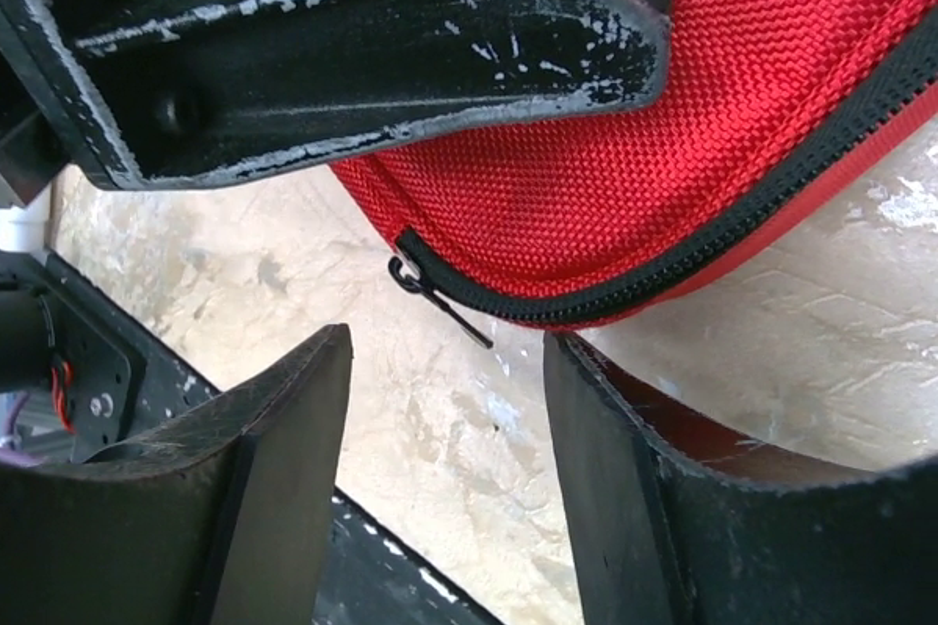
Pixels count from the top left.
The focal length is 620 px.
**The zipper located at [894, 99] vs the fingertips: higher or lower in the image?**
In the image, the zipper located at [894, 99] appears higher than the fingertips.

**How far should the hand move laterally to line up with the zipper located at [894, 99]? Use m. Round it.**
0.06 m to the right or so.

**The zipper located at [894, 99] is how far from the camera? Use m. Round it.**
I'd say 0.08 m.

